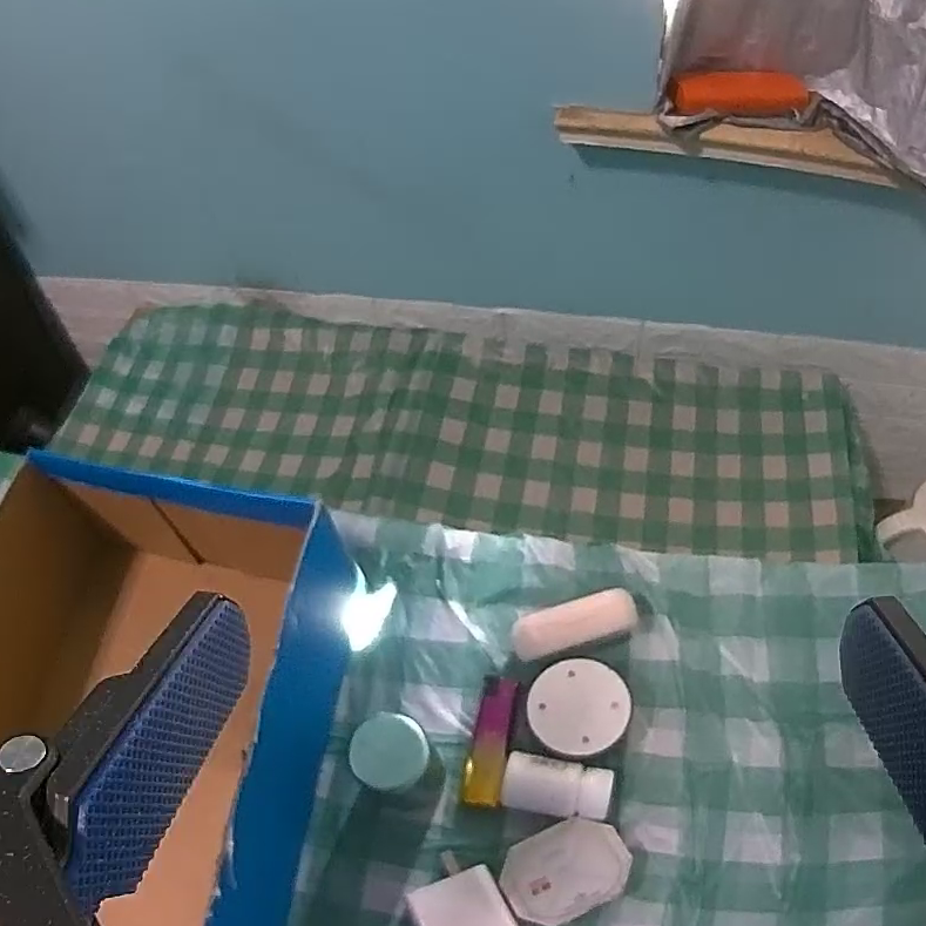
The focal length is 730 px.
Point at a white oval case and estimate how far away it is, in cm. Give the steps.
Position in the image: (576, 623)
Opposite edges: (512, 644), (637, 606)
Size in the image = sqrt((637 - 512)^2 + (644 - 606)^2) = 131 px
Real size: about 7.5 cm
Distance = focal length * real size / size in the image = 730 * 7.5 / 131 = 41.8 cm
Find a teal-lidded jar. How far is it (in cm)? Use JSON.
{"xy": [390, 754], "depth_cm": 32.2}
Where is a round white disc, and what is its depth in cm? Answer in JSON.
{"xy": [580, 705], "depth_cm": 37.2}
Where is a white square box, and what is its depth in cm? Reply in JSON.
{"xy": [463, 918], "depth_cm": 29.6}
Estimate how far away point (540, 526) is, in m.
0.86
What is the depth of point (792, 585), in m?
0.44
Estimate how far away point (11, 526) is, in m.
0.36
